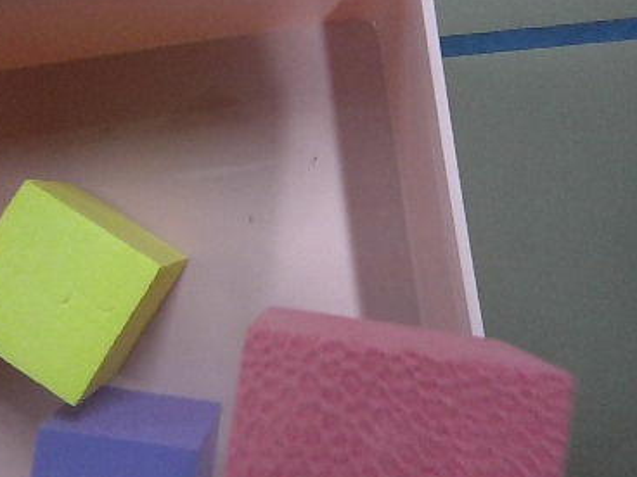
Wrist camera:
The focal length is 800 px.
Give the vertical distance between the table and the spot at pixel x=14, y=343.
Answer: around 6.2 cm
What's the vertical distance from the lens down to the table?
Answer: around 36.5 cm
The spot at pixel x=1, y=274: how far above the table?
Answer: around 6.1 cm
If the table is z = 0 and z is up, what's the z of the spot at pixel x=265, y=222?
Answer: around 0.0 cm
